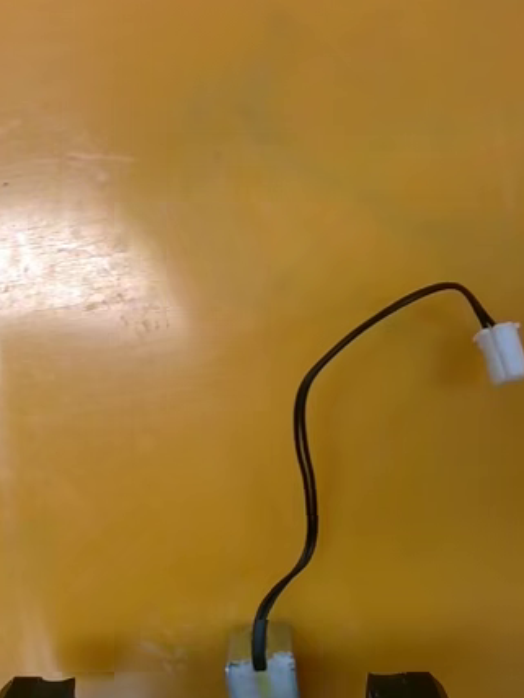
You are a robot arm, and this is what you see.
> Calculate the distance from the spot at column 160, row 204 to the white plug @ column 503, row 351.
about 5.6cm
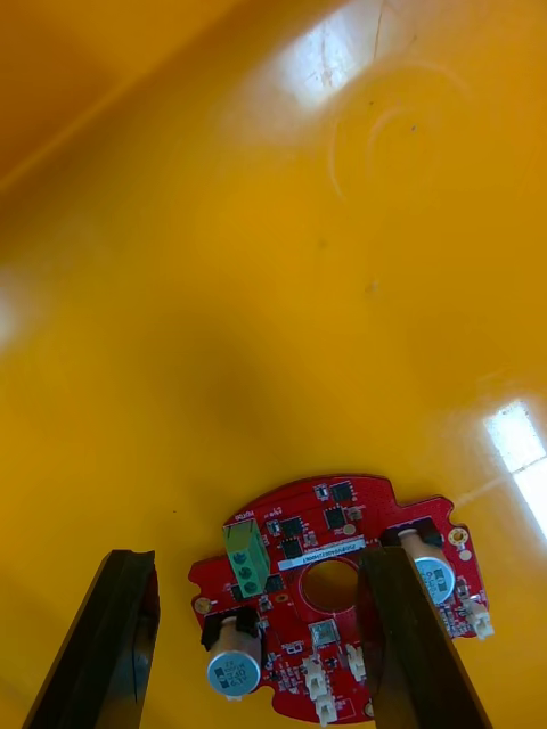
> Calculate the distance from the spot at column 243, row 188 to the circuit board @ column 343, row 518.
about 9.9cm
